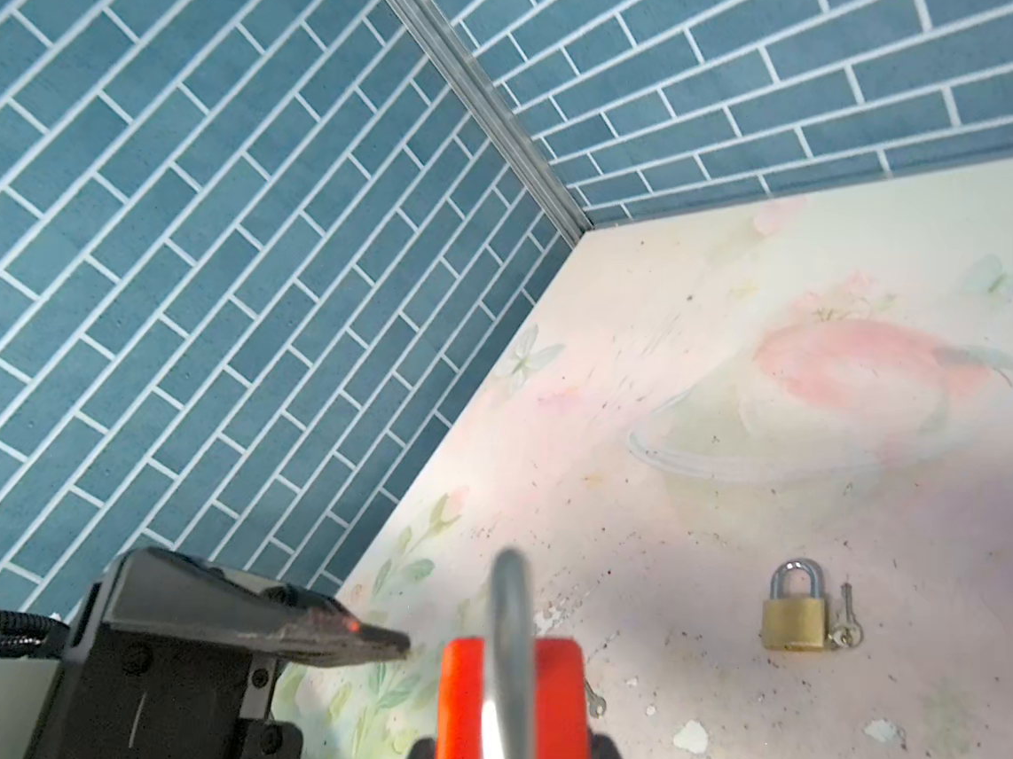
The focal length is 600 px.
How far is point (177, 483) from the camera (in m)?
0.69
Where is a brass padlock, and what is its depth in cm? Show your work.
Location: (795, 615)
Edge pixels: (794, 559), (794, 649)
Span in pixels = 649 - 559 = 90 px
True span ~ 5.5 cm
Depth = focal length * true span / span in pixels = 600 * 5.5 / 90 = 36.7 cm
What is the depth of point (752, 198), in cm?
67.7
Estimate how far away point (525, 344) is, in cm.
78.3
